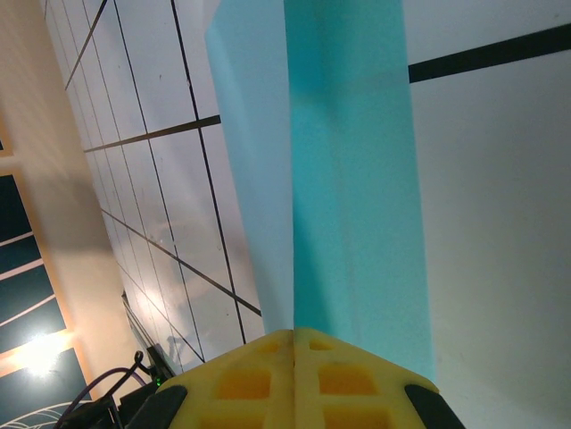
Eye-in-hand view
The depth of the point at <433, 323> is 9.5 cm.
The distance separating the point at <185, 280> and the point at <433, 323> is roughly 23.2 cm.
Of the point at <52, 115> and the point at <492, 355>, the one with the larger depth is the point at <52, 115>.
The point at <86, 102> appears at a camera distance of 43.7 cm.
The point at <95, 208> and the point at <52, 115> are 18.0 cm apart.
The camera's distance to the point at <522, 260> comes out to 7.2 cm.
Going straight from the point at <522, 260> to the point at <86, 102> covers 49.5 cm.
